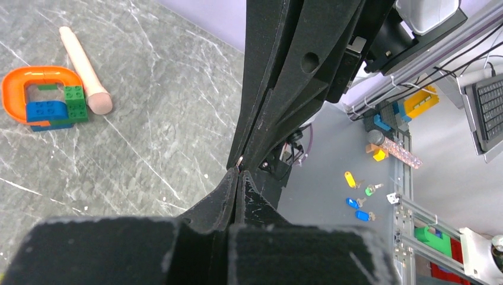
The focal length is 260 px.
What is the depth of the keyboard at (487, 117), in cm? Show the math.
Physical size ~ 16.3 cm
Opposite edges: (487, 79), (487, 151)
Size in pixels = 151 - 79 = 72 px
Depth = focal length * physical size / size in pixels = 260 * 16.3 / 72 = 58.9 cm
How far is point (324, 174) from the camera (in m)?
0.743
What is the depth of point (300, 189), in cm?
68.8
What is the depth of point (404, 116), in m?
0.895
